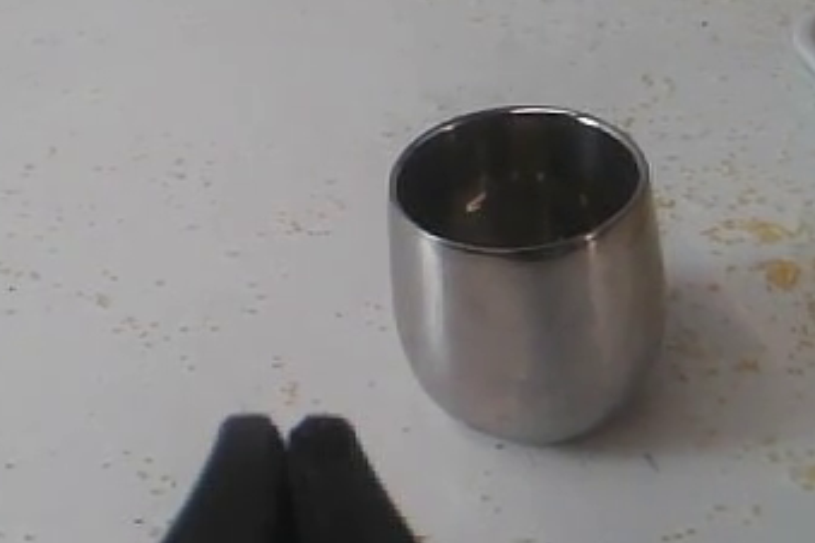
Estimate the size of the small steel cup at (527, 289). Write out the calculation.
True size ≈ 9.1 cm
Edge pixels: (527, 109), (527, 443)
Apparent size = 443 - 109 = 334 px
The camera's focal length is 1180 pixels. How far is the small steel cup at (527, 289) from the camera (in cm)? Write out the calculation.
Distance from the camera = focal length * true size / apparent size = 1180 * 9.1 / 334 = 32.1 cm
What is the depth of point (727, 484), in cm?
30.1
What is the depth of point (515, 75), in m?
0.494
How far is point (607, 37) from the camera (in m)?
0.508
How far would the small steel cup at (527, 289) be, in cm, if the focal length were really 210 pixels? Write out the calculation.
Distance from the camera = focal length * true size / apparent size = 210 * 9.1 / 334 = 5.7 cm
